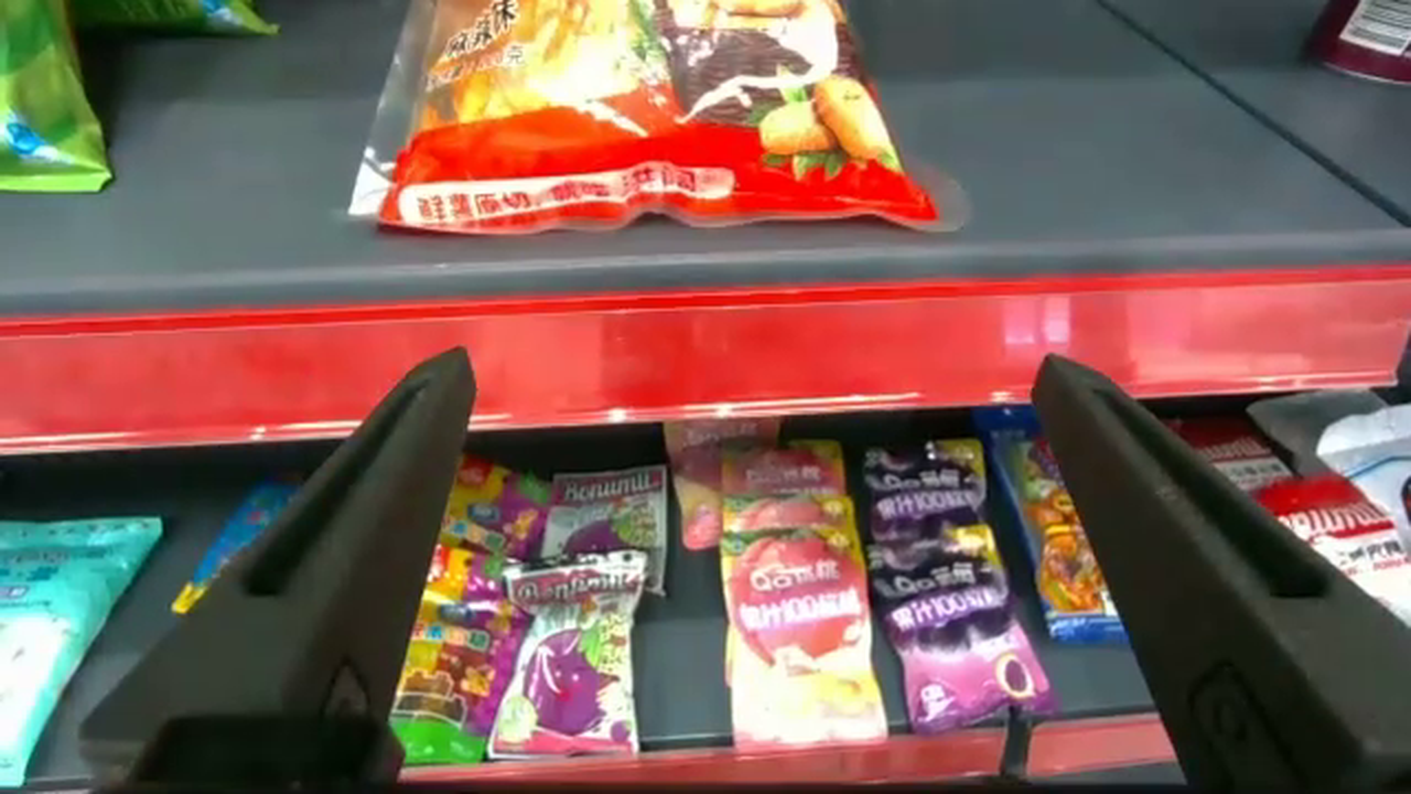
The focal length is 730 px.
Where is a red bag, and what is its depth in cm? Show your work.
Position in the image: (660, 111)
Opposite edges: (378, 117), (882, 117)
Span in the image = 882 - 378 = 504 px
Physical span ≈ 16.4 cm
Depth = focal length × physical span / span in the image = 730 × 16.4 / 504 = 23.8 cm
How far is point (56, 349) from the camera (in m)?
0.208
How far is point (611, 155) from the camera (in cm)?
22.2
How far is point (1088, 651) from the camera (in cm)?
56.1
